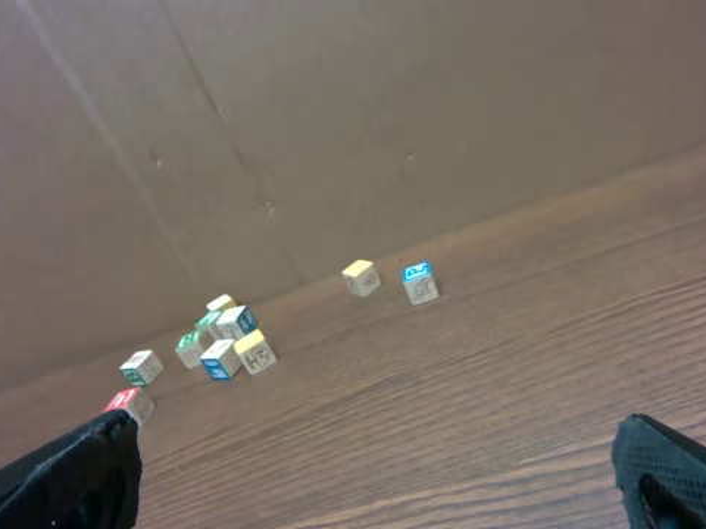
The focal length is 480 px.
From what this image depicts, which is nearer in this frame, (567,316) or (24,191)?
(567,316)

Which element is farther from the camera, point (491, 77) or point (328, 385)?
point (491, 77)

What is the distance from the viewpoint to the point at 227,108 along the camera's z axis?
57.6cm

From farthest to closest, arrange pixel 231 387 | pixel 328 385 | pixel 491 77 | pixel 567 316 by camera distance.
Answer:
pixel 491 77 > pixel 231 387 > pixel 328 385 > pixel 567 316

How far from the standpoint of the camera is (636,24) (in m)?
0.500

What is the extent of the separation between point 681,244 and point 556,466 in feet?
0.836

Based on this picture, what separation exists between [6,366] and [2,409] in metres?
0.148

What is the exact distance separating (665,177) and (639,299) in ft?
0.776

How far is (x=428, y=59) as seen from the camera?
533 mm

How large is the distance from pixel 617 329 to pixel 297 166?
1.346 feet

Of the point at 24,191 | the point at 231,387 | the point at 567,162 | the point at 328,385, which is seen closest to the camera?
the point at 328,385

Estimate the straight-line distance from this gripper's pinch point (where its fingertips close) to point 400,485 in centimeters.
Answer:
23.9

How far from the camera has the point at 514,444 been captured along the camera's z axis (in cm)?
29.6

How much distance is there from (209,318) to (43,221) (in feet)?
0.907

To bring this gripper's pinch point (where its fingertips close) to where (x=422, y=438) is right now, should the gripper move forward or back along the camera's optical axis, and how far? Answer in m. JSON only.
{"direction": "forward", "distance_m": 0.238}

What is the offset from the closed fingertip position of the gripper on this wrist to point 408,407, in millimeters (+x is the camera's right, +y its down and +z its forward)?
(36, 76, 271)

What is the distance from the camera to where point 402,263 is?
23.35 inches

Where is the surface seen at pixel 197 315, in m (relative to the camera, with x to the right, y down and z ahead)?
(-0.226, 0.074, 0.718)

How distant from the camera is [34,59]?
1.859ft

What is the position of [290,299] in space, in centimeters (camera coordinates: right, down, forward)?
(-8.0, 4.5, 63.2)

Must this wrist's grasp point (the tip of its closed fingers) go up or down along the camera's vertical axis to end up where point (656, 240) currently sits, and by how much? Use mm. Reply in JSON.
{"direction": "up", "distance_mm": 57}

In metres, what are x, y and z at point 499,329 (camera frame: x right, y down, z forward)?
(0.126, 0.056, 0.402)

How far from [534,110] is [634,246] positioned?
0.212 meters

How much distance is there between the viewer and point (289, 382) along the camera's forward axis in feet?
1.520

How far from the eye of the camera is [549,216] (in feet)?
1.782

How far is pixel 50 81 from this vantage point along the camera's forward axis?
57.7 cm

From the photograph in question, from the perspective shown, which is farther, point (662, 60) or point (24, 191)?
point (24, 191)
